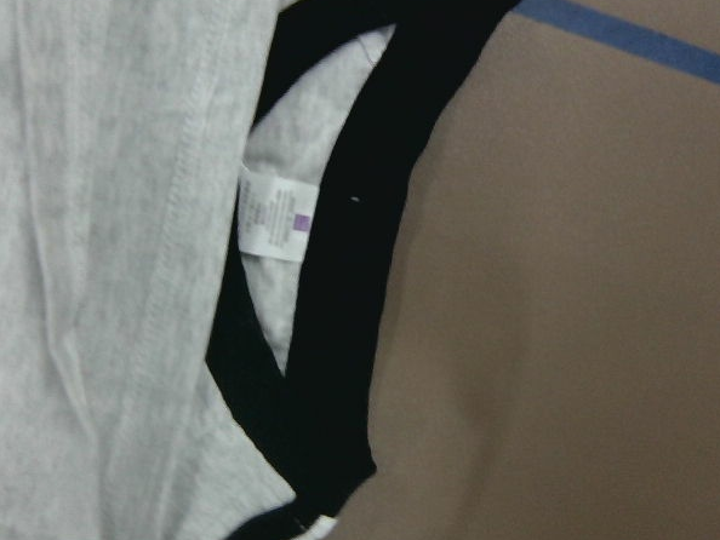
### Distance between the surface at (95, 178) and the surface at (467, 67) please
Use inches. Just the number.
4.9

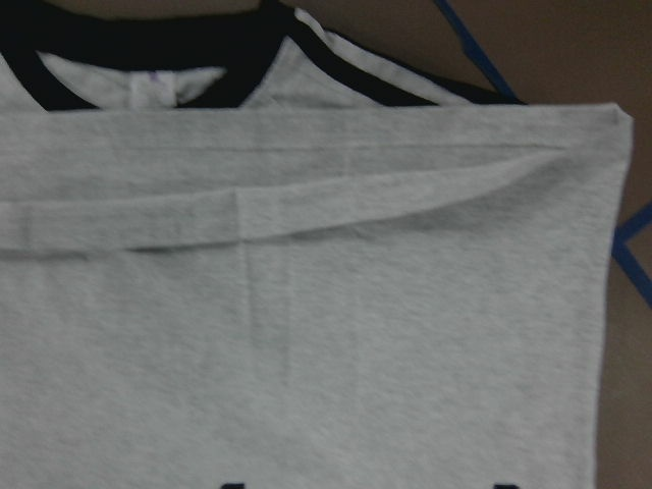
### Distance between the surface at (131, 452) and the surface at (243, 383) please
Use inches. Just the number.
3.3

